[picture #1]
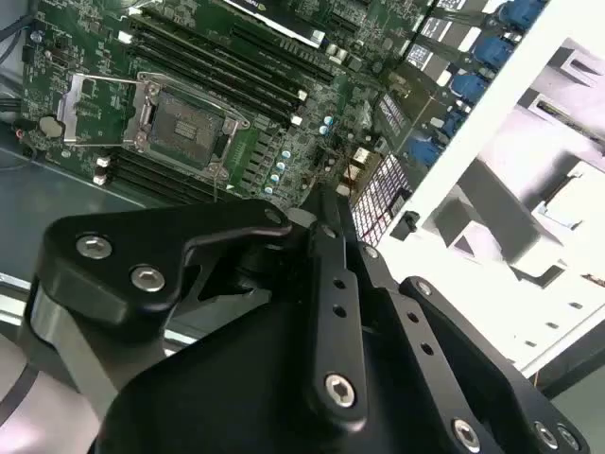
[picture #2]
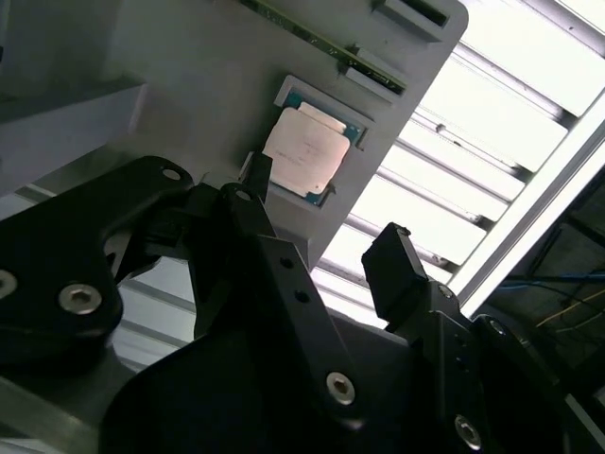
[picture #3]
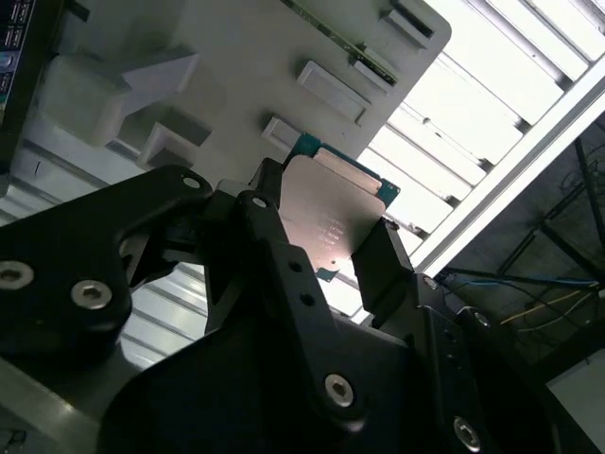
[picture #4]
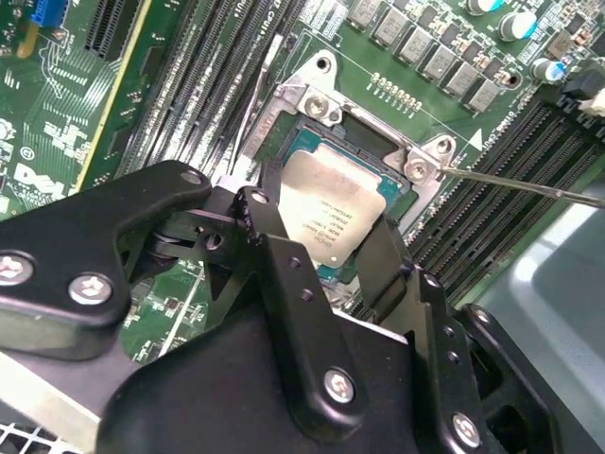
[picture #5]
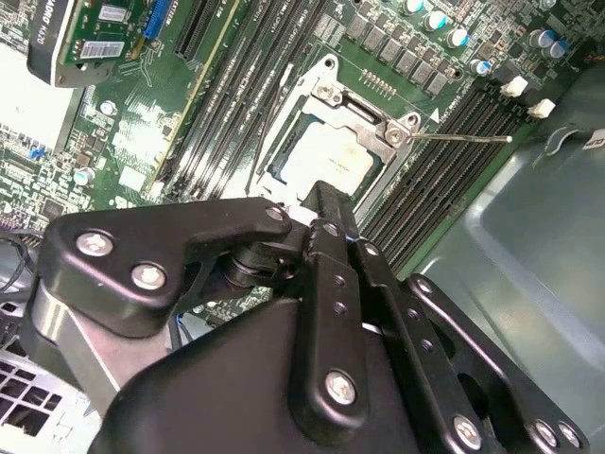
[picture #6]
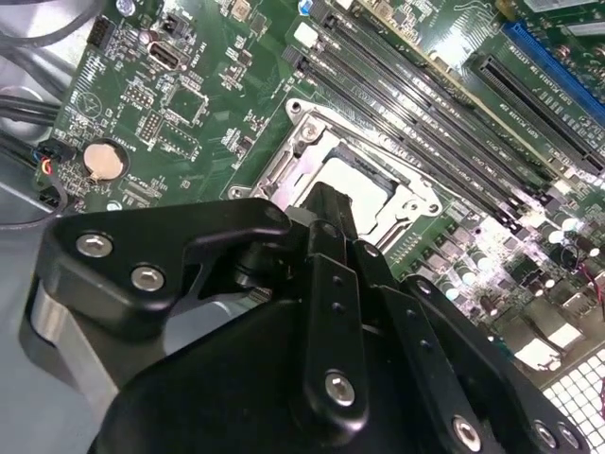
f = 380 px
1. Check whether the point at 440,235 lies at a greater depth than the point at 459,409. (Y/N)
Y.
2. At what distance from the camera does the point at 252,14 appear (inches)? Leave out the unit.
6.7
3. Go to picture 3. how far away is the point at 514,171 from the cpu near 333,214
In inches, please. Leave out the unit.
9.5
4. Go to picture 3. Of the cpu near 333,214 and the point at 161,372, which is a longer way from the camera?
cpu near 333,214
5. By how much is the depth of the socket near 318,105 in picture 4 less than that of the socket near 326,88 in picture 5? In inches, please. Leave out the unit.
2.5
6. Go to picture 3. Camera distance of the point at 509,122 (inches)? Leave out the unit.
11.6
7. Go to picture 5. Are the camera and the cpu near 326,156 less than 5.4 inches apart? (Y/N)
N.
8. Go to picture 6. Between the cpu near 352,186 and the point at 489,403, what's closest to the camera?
point at 489,403
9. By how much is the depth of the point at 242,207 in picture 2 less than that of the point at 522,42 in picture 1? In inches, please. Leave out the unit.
2.2
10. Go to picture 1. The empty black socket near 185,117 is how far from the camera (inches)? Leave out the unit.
13.2
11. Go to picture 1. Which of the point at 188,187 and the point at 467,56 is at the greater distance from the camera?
point at 188,187
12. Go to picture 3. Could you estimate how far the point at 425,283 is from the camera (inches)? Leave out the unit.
4.7
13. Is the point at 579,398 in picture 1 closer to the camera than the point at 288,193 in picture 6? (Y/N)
N.
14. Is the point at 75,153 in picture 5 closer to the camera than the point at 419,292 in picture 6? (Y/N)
N.
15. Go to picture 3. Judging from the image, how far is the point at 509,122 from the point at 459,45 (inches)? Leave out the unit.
3.0
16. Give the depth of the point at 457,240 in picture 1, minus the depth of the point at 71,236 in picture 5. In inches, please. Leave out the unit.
11.8
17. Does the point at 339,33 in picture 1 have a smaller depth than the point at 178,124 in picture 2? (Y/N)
N.
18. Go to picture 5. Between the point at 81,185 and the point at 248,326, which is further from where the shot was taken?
point at 81,185
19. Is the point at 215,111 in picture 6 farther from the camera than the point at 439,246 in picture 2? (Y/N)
N.
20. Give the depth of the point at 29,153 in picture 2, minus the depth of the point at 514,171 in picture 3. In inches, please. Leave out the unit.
-7.4
